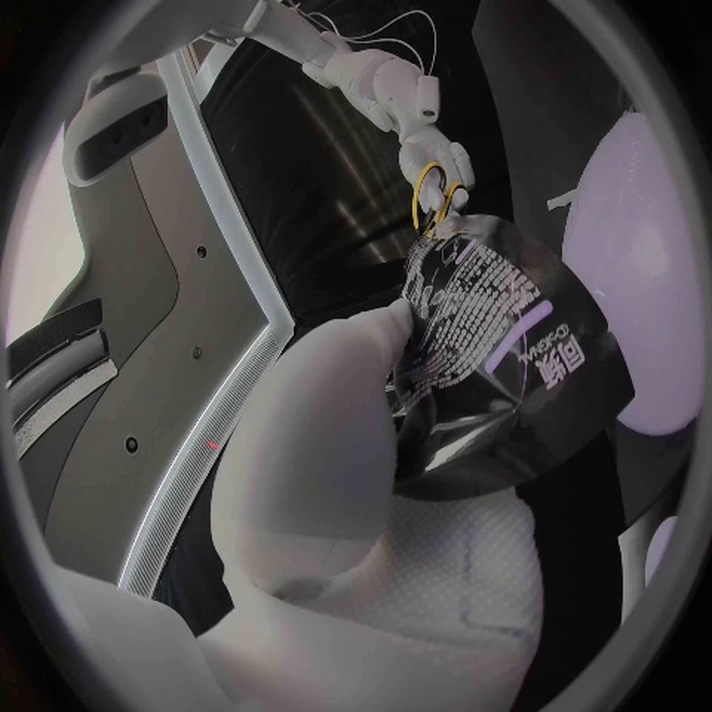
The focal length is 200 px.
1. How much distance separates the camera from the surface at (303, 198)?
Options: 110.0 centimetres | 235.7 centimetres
110.0 centimetres
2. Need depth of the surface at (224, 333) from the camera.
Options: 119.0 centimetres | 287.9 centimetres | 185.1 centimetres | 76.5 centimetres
119.0 centimetres
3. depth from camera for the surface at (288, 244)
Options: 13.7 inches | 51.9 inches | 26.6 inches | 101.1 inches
51.9 inches
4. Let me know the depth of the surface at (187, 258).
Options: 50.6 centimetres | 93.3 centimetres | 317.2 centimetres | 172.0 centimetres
93.3 centimetres
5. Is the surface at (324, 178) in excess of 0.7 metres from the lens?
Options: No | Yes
Yes
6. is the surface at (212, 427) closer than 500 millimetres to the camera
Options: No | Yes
No
